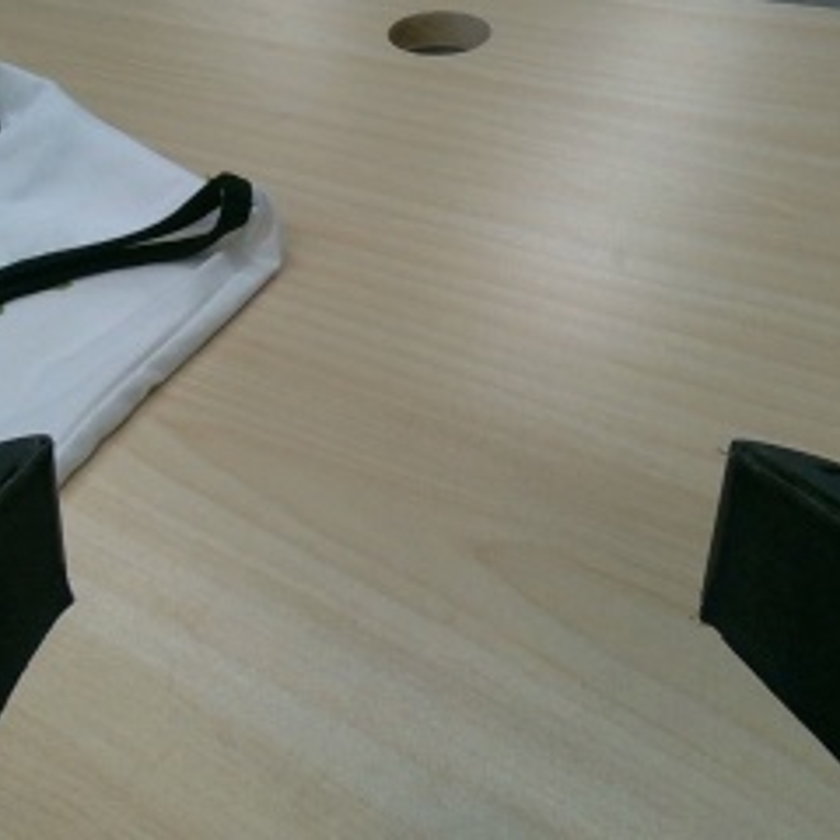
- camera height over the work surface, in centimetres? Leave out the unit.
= 16.7
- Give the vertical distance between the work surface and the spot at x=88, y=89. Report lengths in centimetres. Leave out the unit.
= 0.0
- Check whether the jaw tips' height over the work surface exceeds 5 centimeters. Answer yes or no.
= Yes
